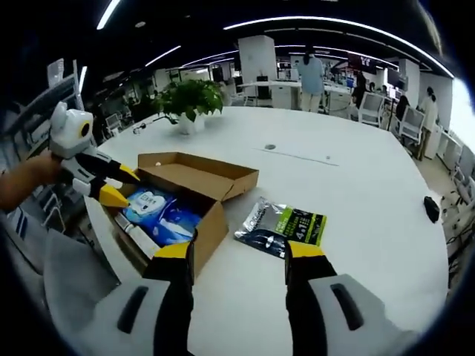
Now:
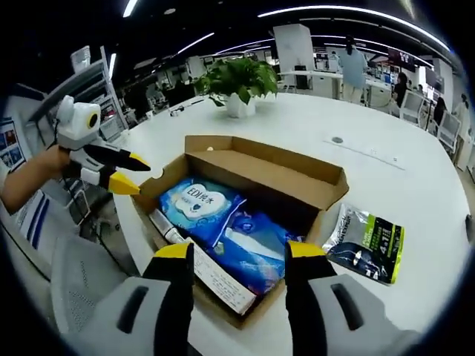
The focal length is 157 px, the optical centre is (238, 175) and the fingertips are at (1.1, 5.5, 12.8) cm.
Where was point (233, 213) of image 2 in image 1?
[167, 208]
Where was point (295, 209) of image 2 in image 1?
[207, 203]
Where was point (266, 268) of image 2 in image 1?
[181, 242]
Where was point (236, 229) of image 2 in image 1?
[170, 220]
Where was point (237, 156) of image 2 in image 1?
[178, 168]
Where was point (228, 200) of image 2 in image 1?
[166, 200]
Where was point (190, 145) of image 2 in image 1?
[142, 162]
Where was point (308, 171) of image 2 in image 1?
[221, 173]
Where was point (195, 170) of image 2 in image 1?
[147, 181]
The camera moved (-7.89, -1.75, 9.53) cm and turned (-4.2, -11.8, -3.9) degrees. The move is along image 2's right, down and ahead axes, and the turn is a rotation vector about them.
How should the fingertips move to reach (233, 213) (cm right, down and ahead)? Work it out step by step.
Match in image 1: (167, 208)
Lens distortion: too large to triangulate
Estimated depth ≈ 23.0 cm
Right of the camera = (x - centre x) × depth / focal length = (233 - 238) × 23.0 / 157 = -0.7 cm
Down from the camera = (y - centre y) × depth / focal length = (213 - 175) × 23.0 / 157 = 5.6 cm
Offset = (right, down, depth) - fingertips = (-0.7, 5.6, 23.0) - (1.1, 5.5, 12.8) = (-1.8, 0.1, 10.2) cm
Between the fingers? no
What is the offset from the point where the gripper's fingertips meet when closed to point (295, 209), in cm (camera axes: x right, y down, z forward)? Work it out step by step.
Match in image 1: (207, 203)
Lens distortion: too large to triangulate
Estimated depth ≈ 18.6 cm
Right of the camera ≈ 7.3 cm
Down from the camera ≈ 4.4 cm
Offset = (right, down, depth) - fingertips = (7.3, 4.4, 18.6) - (1.1, 5.5, 12.8) = (6.2, -1.1, 5.8) cm
Between the fingers? no
